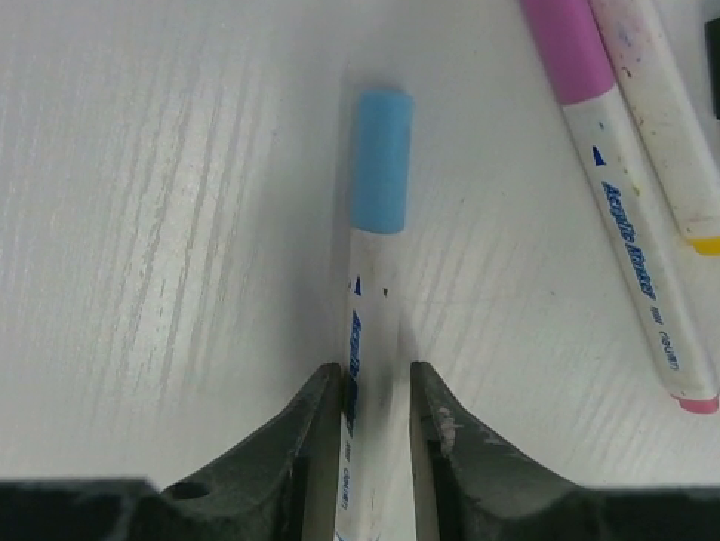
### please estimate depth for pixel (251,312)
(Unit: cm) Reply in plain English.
The photo places pixel (251,312) at a depth of 14.2 centimeters.

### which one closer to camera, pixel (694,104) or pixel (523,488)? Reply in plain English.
The nearer to the camera, of pixel (694,104) and pixel (523,488), is pixel (523,488).

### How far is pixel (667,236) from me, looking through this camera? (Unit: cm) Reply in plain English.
Looking through the camera, pixel (667,236) is about 13.8 centimeters away.

